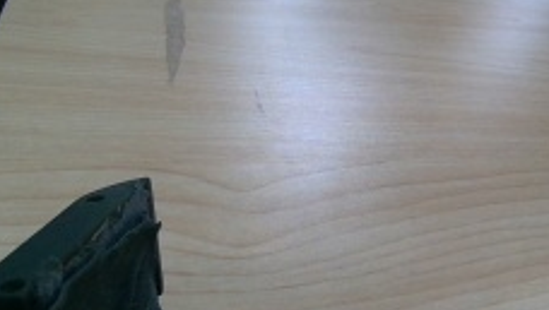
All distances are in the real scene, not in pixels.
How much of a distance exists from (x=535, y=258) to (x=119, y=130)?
0.155 metres

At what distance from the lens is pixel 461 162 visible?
21.0cm

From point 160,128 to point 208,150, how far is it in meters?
0.021

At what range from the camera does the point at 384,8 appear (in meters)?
0.328

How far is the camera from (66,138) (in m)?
0.192

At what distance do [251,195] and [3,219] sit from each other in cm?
7.3

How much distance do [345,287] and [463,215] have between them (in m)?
0.060

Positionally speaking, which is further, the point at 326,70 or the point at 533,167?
the point at 326,70

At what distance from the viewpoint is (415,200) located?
187 millimetres

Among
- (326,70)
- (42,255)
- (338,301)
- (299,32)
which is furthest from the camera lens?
(299,32)

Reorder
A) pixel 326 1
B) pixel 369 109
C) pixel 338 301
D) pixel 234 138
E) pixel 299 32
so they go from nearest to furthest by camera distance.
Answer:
pixel 338 301 → pixel 234 138 → pixel 369 109 → pixel 299 32 → pixel 326 1

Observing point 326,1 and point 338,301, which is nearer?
point 338,301

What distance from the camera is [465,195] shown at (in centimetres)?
19.2

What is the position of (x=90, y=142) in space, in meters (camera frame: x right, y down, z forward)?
(-0.063, -0.004, 0.191)

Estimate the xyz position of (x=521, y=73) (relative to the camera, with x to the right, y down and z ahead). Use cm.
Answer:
(13.9, -4.6, 28.5)

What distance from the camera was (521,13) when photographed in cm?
36.2

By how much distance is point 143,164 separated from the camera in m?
0.185

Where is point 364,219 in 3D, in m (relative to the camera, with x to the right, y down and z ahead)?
(0.031, 0.022, 0.176)

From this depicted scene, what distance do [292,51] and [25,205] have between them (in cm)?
14.7

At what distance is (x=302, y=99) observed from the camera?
23.1cm

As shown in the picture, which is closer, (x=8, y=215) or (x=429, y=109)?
(x=8, y=215)

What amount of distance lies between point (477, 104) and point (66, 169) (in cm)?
18.3

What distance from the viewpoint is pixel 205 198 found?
17.6 cm
